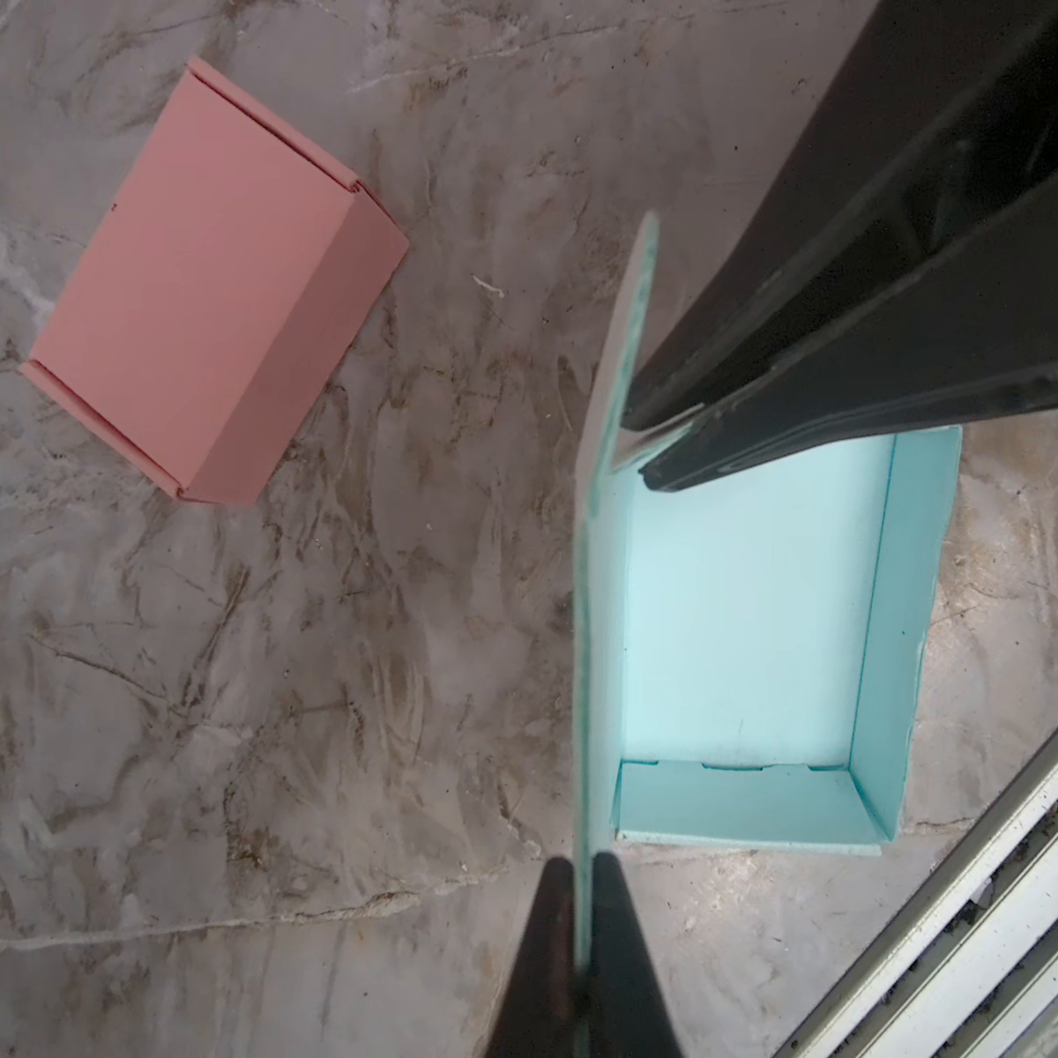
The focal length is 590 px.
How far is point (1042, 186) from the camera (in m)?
0.064
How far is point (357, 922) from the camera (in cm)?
29.8
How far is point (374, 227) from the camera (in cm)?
26.3
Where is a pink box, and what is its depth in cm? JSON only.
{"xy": [246, 251], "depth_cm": 25.6}
